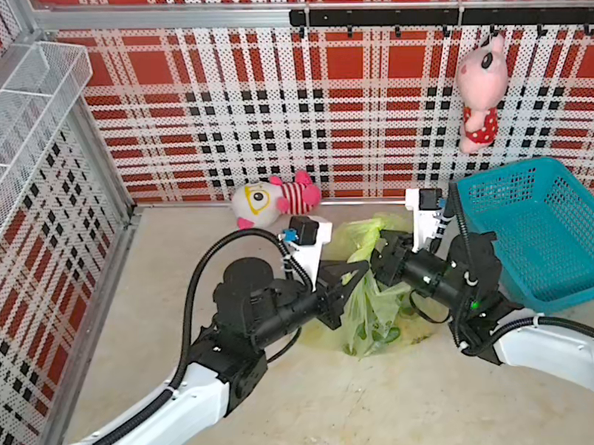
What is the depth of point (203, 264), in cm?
69.6
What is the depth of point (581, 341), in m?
0.58
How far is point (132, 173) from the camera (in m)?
1.21
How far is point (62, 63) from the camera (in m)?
0.97
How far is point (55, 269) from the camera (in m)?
1.01
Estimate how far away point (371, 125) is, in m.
1.14
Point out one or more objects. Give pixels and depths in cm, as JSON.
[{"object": "pink hanging plush toy", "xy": [480, 74], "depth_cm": 92.1}, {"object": "black hook rail", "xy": [586, 18], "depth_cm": 89.4}, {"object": "pink striped plush toy", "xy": [297, 198], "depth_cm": 116.6}]
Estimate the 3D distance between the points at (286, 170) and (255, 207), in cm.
14.3
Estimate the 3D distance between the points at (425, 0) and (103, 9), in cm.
54.5
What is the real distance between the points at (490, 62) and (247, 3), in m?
0.42
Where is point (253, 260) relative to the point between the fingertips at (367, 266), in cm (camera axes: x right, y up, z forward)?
-13.5, 0.9, -13.3
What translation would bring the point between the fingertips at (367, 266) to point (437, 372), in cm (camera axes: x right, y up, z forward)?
12.9, -19.4, 20.2
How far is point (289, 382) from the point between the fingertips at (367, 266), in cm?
31.9
